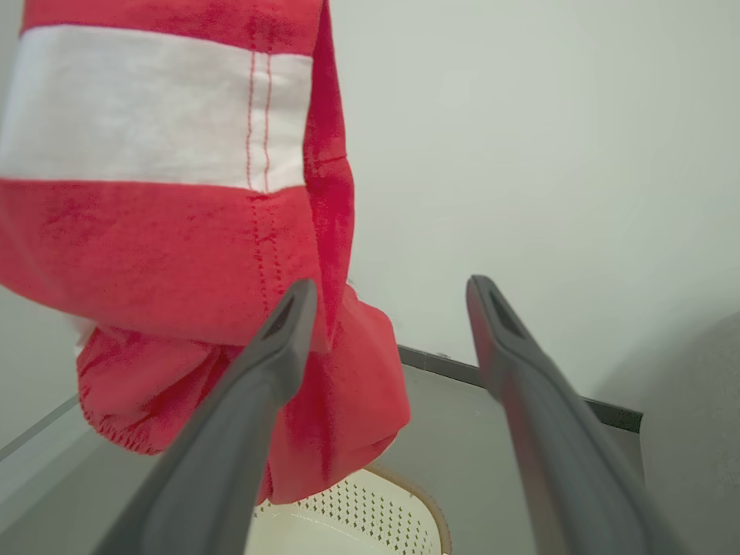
Find the distance between the hanging garment @ <163, 223> and the camera. I need it in cm. Roughly is fine. -> roughly 11 centimetres
distance from camera to point <728, 509>, in cm? Roughly is fine. -> roughly 32 centimetres
Find the depth of point <5, 307>. I need it in cm. Roughly is fine. -> roughly 52 centimetres
Please report the distance between the lens and point <444, 25>. I need it in cm. Roughly is fine. -> roughly 45 centimetres
Out of point <139, 415> and point <223, 308>, which one is the farther away? -> point <139, 415>
